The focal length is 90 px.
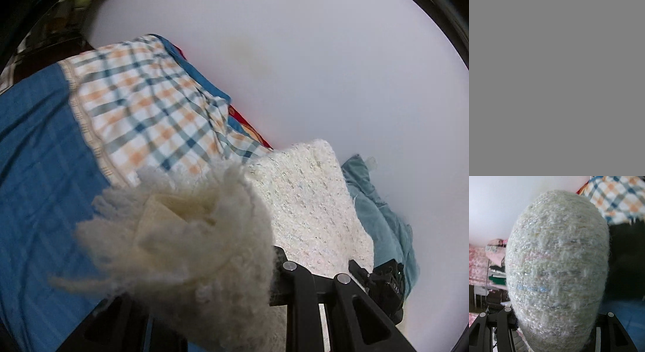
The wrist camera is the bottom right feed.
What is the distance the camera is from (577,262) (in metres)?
0.060

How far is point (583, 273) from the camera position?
2.35 inches

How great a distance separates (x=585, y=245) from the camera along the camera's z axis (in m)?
0.061

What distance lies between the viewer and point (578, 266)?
60 mm

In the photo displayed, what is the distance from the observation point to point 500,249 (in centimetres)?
165.6

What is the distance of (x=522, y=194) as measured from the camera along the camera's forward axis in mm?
615

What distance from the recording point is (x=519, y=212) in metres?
0.887

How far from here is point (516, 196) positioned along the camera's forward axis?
621 mm

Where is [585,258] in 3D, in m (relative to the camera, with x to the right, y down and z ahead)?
(0.020, -0.004, 0.060)

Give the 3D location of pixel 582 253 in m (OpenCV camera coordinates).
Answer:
(0.017, -0.007, 0.060)

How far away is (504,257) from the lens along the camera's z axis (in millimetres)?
1679

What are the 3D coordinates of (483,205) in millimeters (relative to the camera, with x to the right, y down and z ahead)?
(-768, -678, 584)
